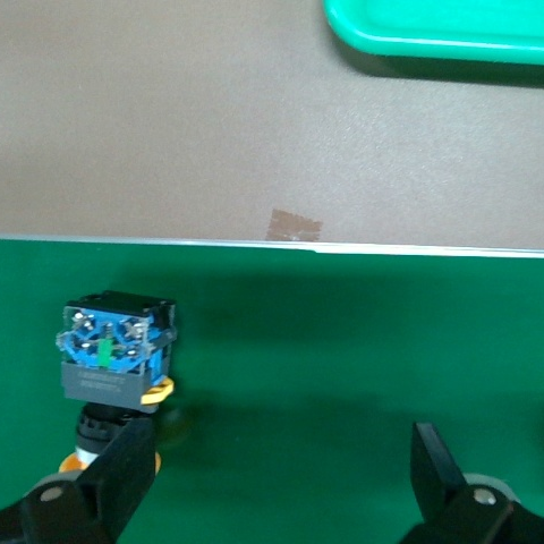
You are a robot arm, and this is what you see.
| the yellow-capped button @ (116, 353) distance along gripper axis (inches) | 0.4 |
| left or right the yellow-capped button @ (116, 353) | left |
